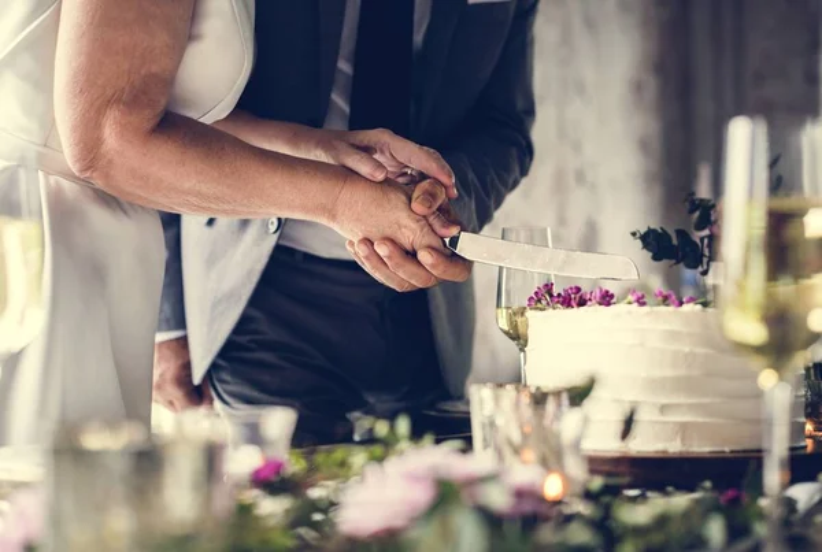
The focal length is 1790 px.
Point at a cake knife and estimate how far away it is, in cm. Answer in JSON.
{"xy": [541, 258], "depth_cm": 192.9}
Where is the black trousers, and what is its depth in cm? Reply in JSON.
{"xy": [328, 348], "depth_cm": 260.5}
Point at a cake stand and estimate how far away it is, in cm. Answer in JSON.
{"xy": [699, 467], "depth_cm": 154.0}
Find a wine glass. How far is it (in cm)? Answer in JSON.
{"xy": [519, 289], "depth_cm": 197.1}
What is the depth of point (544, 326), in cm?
171.1
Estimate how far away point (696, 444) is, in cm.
162.4
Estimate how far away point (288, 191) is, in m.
1.909
